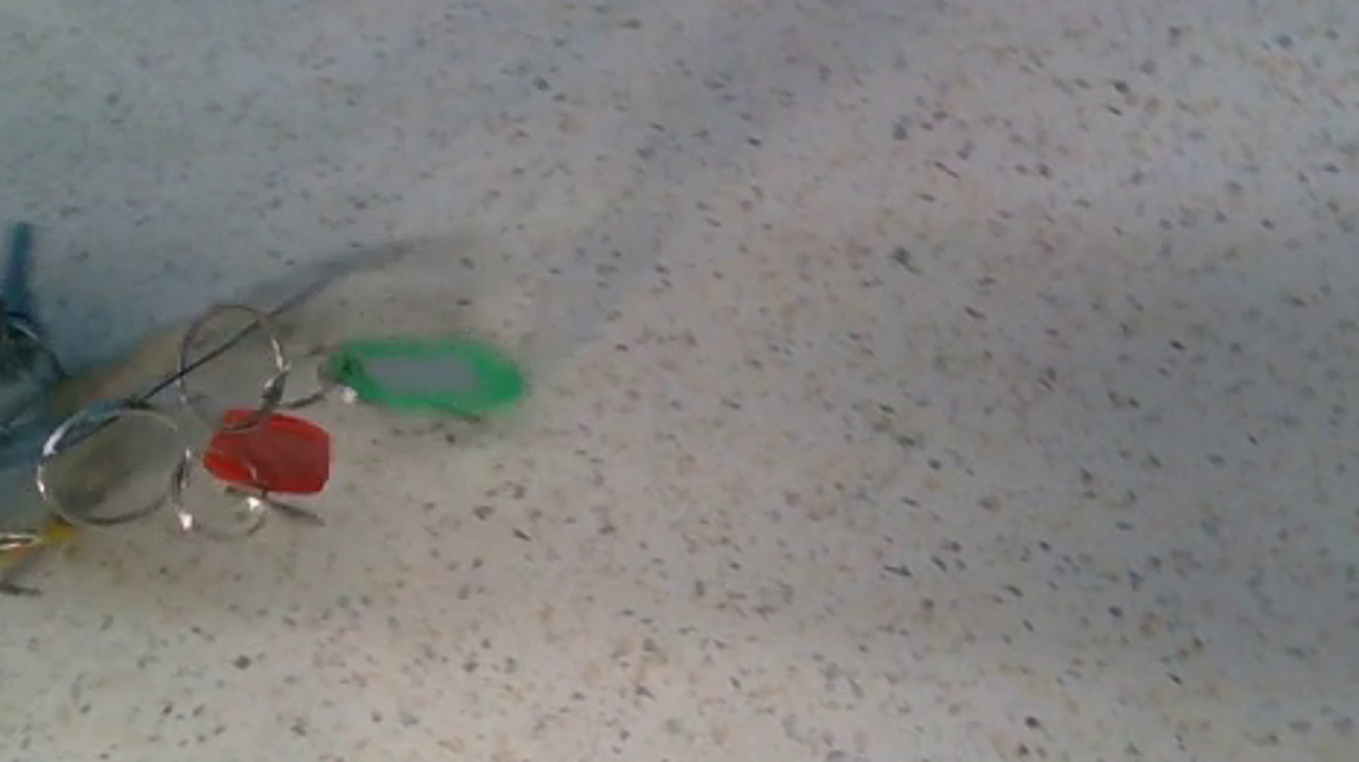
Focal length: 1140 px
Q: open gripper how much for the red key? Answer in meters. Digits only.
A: 0.020
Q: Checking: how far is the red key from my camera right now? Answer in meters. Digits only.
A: 0.278
